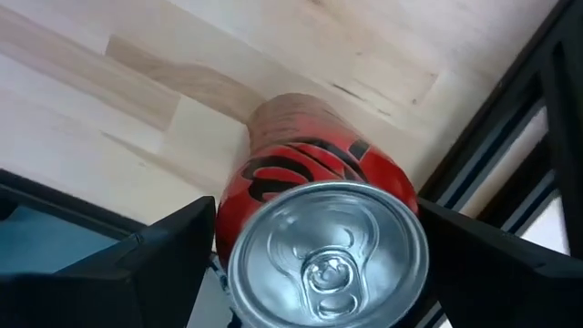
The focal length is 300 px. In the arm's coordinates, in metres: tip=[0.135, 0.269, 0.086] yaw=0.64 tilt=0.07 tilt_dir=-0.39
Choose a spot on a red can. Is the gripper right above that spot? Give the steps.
Red can: at (308, 149)
Where the gripper would land: (318, 211)
Gap right in the image: about -0.007 m
Gap up in the image: about 0.030 m
Image right, in the arm's axes = (cos(yaw), sin(yaw)) = (cos(0.64), sin(0.64)) = (0.802, 0.597)
Image up, in the arm's axes = (-sin(yaw), cos(yaw)) = (-0.597, 0.802)
Move = gap right * image right + gap up * image up = -0.007 * (0.802, 0.597) + 0.030 * (-0.597, 0.802) = (-0.024, 0.020) m
New position = tip + move = (0.135, 0.269) + (-0.024, 0.020) = (0.111, 0.289) m
Length of the move = sqrt((-0.024)^2 + 0.020^2) = 0.031 m
Lined up (within 0.02 m)? 0.031 >= 0.02, so no
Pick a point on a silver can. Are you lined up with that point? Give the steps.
Silver can: at (329, 262)
Where the gripper would land: (318, 211)
Gap right in the image: about -0.002 m
Gap up in the image: about 0.006 m, ignoring height (the point only appears below the landing spot because of the viewpoint)
Image right, in the arm's axes = (cos(yaw), sin(yaw)) = (cos(0.64), sin(0.64)) = (0.802, 0.597)
Image up, in the arm's axes = (-sin(yaw), cos(yaw)) = (-0.597, 0.802)
Move = gap right * image right + gap up * image up = -0.002 * (0.802, 0.597) + 0.006 * (-0.597, 0.802) = (-0.005, 0.004) m
New position = tip + move = (0.135, 0.269) + (-0.005, 0.004) = (0.130, 0.273) m
Length of the move = sqrt((-0.005)^2 + 0.004^2) = 0.006 m
Lined up (within 0.02 m)? 0.006 < 0.02, so yes
